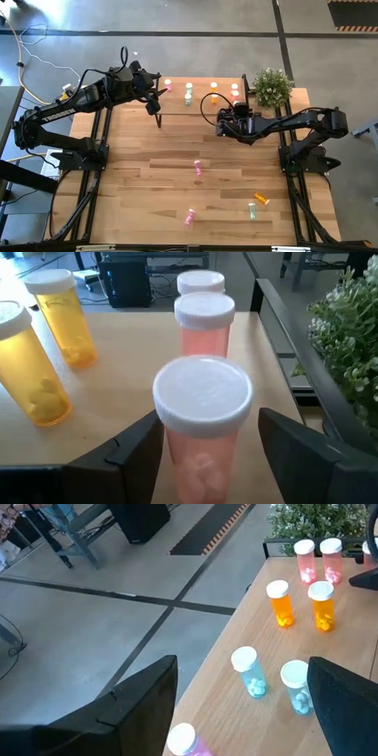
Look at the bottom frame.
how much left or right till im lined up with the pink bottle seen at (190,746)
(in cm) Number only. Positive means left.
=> +3.8
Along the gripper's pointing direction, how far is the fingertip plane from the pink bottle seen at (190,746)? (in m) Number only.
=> 0.092
